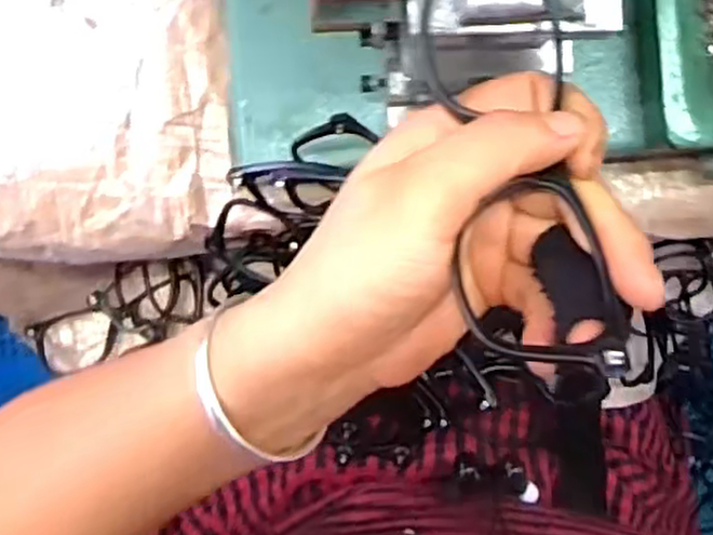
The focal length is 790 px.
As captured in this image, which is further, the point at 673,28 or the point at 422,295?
the point at 673,28

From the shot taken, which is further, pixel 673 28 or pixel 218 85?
pixel 218 85

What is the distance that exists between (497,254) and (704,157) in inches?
9.07

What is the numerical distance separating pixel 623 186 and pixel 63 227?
1.054 ft

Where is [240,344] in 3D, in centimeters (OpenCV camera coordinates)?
(-3.7, 2.5, 26.4)

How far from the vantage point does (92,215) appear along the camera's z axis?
1.484 feet

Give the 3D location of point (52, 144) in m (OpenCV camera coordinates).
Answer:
(-0.165, -0.069, 0.443)

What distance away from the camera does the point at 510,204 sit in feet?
0.86

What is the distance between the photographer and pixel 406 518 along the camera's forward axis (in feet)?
1.20

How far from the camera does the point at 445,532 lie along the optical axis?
1.133 feet

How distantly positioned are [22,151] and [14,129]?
0.050 ft

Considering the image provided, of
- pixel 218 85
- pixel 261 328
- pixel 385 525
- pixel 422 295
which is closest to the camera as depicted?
pixel 422 295

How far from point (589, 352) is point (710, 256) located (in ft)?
1.19

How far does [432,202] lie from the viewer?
0.22m

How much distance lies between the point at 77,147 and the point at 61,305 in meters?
0.22

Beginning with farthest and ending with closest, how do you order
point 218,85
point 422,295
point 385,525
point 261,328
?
1. point 218,85
2. point 385,525
3. point 261,328
4. point 422,295

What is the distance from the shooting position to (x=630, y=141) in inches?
16.17

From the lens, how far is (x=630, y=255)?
226 millimetres

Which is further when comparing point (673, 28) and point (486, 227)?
point (673, 28)

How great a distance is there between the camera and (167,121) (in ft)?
1.44

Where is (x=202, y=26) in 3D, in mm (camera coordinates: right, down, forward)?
(-85, -136, 442)

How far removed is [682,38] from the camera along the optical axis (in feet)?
1.23

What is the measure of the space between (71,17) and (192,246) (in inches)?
5.84
